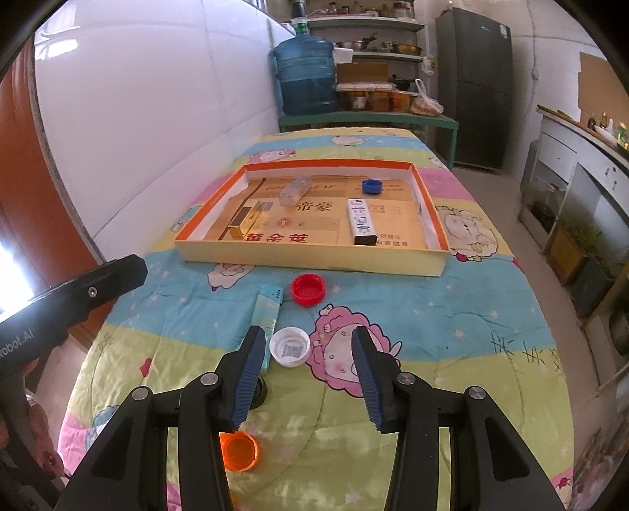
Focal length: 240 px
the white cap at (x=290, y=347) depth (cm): 17.7
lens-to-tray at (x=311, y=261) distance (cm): 23.5
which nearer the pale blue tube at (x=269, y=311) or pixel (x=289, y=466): pixel (x=289, y=466)
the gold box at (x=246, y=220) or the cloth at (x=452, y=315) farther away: gold box
